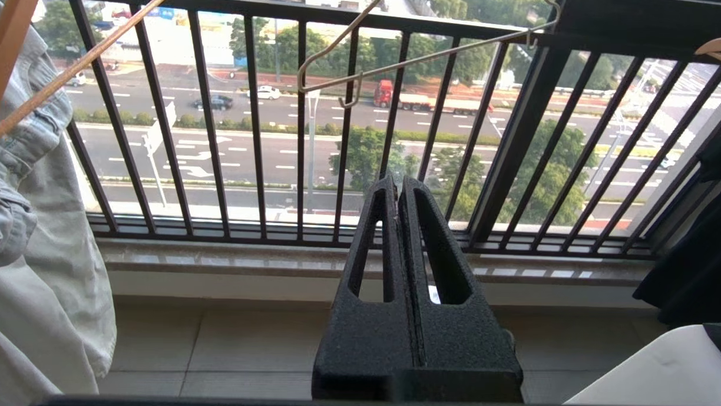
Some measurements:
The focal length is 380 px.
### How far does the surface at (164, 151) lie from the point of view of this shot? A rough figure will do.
1.2m.

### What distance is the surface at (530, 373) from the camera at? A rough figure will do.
1.5m.

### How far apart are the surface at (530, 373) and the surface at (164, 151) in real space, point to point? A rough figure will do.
1.5m.

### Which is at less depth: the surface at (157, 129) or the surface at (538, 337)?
The surface at (157, 129).

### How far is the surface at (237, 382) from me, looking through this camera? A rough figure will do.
1.4m.

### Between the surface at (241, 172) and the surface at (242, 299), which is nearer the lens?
The surface at (241, 172).

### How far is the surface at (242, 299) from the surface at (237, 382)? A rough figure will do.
0.3m.

